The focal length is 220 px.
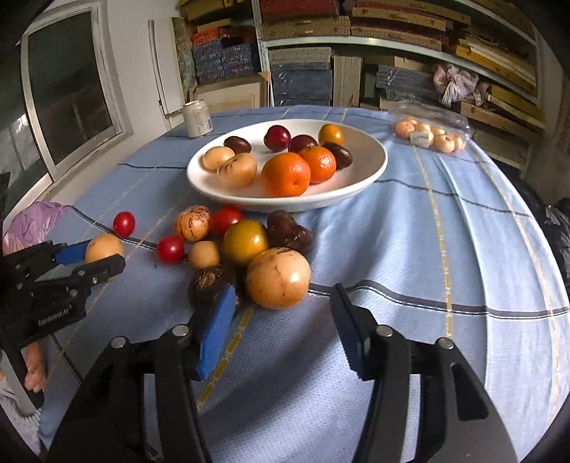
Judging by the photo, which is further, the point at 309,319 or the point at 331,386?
the point at 309,319

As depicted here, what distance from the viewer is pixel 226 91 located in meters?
1.201

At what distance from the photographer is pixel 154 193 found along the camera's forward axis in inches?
11.61

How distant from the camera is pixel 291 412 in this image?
9.3 centimetres

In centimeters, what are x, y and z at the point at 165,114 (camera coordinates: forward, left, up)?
(123.3, 83.5, 85.7)

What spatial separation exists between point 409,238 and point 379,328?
0.140 meters

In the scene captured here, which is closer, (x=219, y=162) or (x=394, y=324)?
(x=394, y=324)

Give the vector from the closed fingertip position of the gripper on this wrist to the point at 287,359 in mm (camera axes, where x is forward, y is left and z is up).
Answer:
(-8, -2, -42)

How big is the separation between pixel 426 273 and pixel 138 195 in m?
0.398

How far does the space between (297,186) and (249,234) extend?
6.9cm

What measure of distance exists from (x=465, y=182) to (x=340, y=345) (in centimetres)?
31.4

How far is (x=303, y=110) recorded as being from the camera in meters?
0.522

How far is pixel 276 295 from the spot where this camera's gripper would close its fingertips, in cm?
0.5

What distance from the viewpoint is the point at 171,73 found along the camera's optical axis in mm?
1110

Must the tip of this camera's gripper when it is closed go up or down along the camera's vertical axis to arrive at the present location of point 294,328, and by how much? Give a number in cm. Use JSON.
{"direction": "down", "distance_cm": 2.6}

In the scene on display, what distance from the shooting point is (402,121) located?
357 millimetres

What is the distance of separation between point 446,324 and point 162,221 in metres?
0.302

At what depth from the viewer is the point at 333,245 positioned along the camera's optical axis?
186 millimetres

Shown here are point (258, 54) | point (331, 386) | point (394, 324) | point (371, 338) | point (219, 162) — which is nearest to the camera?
point (371, 338)

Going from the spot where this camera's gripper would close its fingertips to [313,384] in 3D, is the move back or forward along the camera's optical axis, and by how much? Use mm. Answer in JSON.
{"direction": "back", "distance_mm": 25}

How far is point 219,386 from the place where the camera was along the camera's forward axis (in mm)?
110

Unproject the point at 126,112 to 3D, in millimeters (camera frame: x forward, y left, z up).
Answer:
(966, 992, 781)

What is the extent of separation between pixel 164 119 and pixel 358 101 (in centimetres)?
132.2

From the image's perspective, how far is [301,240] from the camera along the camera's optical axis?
15.9cm

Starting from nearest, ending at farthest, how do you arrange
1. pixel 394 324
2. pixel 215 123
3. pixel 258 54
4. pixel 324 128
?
pixel 394 324 < pixel 324 128 < pixel 215 123 < pixel 258 54

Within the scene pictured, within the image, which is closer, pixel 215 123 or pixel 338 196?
pixel 338 196

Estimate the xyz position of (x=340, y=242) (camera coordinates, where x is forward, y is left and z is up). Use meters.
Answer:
(0.188, -0.051, -0.007)
